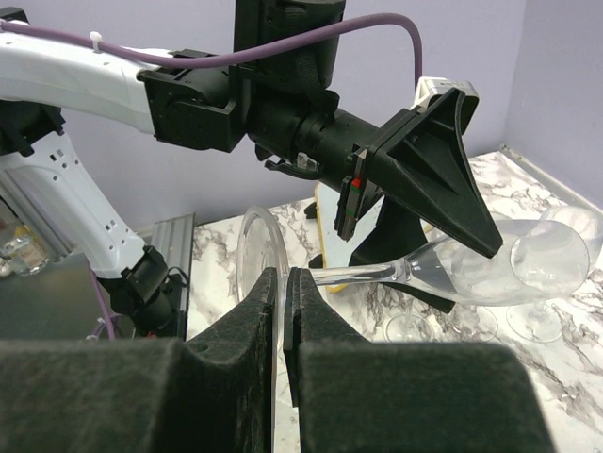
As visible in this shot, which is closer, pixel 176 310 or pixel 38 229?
pixel 176 310

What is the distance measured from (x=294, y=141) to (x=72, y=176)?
0.306m

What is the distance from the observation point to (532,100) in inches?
29.14

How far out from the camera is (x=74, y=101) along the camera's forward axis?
31.4 centimetres

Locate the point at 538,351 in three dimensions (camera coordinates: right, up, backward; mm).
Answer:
(302, -158, -472)

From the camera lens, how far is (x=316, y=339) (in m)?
0.077

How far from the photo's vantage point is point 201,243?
76.4cm

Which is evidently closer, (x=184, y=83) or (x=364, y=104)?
(x=184, y=83)

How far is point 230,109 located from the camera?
25.6 centimetres

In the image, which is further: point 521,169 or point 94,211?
point 521,169

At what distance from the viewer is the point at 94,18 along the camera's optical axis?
0.575m

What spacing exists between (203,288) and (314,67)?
0.509 m

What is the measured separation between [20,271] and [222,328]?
2.962 feet

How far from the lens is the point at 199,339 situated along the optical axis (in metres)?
0.078

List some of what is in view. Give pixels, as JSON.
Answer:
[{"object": "wine glass", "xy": [537, 264]}]

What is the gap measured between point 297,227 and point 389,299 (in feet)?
0.829

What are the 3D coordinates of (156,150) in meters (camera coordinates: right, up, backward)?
(-0.293, 0.155, -0.740)

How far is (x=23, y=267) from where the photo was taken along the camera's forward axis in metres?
0.771
